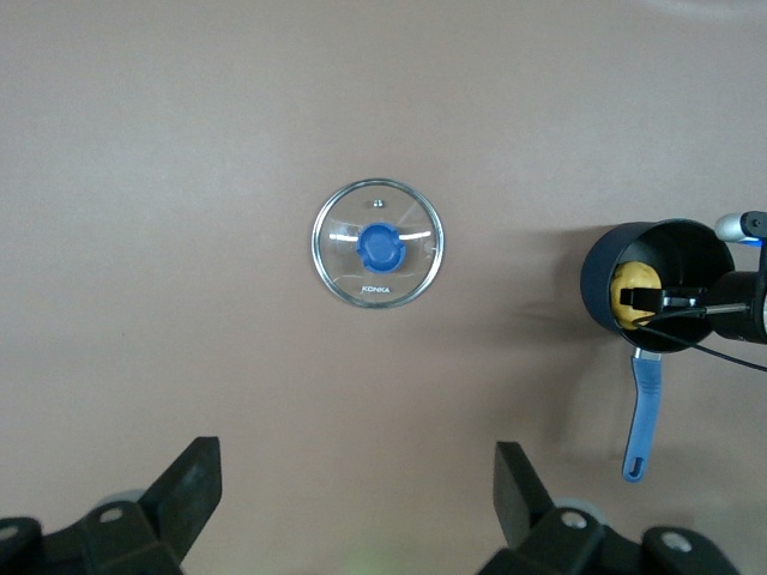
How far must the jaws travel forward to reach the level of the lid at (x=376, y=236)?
0.404 meters
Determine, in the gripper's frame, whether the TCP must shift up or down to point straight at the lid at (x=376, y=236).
up
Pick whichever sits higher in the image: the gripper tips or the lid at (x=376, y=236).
the lid at (x=376, y=236)
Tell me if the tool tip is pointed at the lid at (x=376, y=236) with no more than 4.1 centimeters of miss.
no
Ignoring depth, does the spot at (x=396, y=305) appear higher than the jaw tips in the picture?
yes
